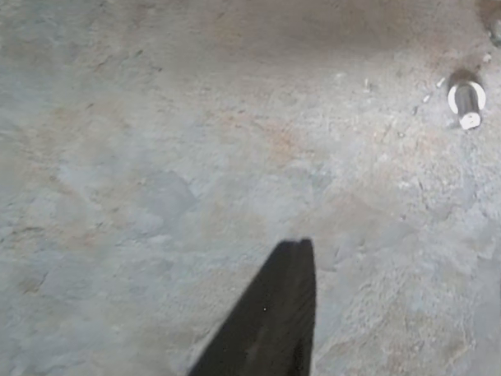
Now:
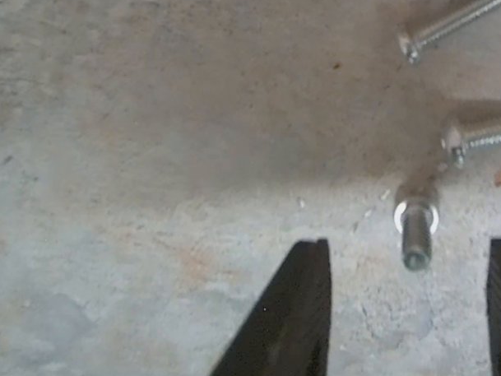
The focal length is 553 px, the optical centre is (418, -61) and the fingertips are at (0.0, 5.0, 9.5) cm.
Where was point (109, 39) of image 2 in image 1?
out of view
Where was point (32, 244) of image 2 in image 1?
[152, 127]
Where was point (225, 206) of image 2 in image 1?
[311, 93]
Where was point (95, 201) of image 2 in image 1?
[207, 88]
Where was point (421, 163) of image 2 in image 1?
[470, 54]
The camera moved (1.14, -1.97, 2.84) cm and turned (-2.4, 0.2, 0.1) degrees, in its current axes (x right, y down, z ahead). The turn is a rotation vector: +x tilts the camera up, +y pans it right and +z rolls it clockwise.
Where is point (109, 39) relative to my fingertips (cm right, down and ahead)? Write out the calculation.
Match in image 1: out of view, so can't triangulate
Estimated depth ≈ 10.1 cm
Right of the camera = (x - centre x) * depth / focal length = (109 - 418) * 10.1 / 553 = -5.6 cm
Down from the camera = (y - centre y) * depth / focal length = (39 - (-61)) * 10.1 / 553 = 1.8 cm
Offset = (right, down, depth) - fingertips = (-5.6, 1.8, 10.1) - (0.0, 5.0, 9.5) = (-5.6, -3.2, 0.6) cm
Between the fingers? no
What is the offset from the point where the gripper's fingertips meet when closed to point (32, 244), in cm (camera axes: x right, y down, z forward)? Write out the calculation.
Match in image 1: (152, 127)
Lens distortion: small
Corrected for the turn = (152, 127) rotated by (2.4, -0.2, -0.1) degrees = (153, 102)
Shift in y = 102 - 244 = -142 px
Pixels from centre = 102 - (-61) = 163 px
Depth = (focal length * move down - pixels from centre * move ahead) / shift = (553 * (-1.97) - 163 * 2.84) / (-142) = (-1089.41 - 462.92) / (-142) = -1552.33 / (-142) = 10.9 cm
Right of the camera ≈ -7.6 cm
Down from the camera ≈ 5.6 cm
Offset = (right, down, depth) - fingertips = (-7.6, 5.6, 10.9) - (0.0, 5.0, 9.5) = (-7.6, 0.6, 1.4) cm
Between the fingers? no
